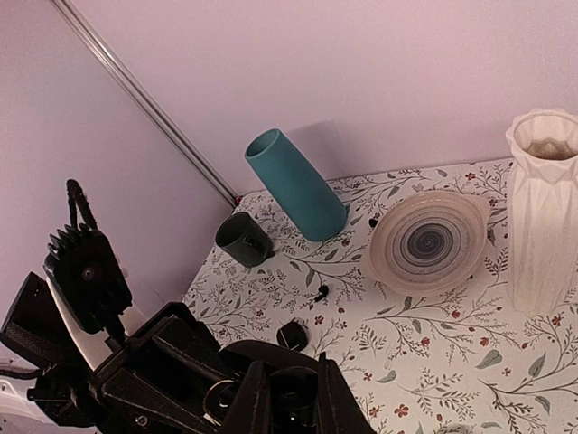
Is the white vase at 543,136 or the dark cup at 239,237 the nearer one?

The white vase.

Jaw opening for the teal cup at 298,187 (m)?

About 0.08m.

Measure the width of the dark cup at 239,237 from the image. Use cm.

About 8cm.

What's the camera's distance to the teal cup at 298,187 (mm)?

About 500mm.

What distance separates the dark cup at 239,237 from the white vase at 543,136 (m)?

About 0.51m.

